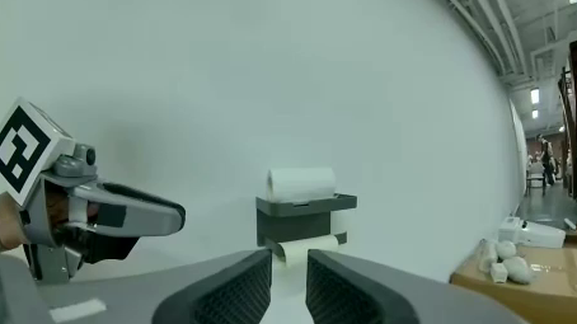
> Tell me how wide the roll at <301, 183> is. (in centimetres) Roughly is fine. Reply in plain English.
That'd be about 5 centimeters.
